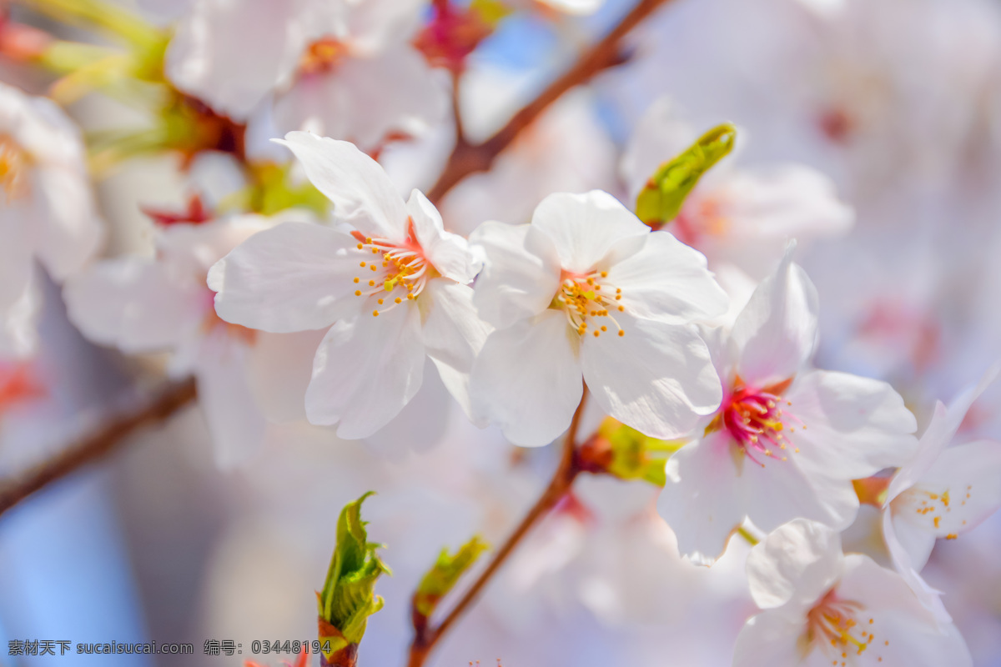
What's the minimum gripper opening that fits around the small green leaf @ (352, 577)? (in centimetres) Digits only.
0.8
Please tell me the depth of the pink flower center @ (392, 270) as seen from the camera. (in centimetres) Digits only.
12.6
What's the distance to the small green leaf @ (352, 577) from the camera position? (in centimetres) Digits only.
11.0
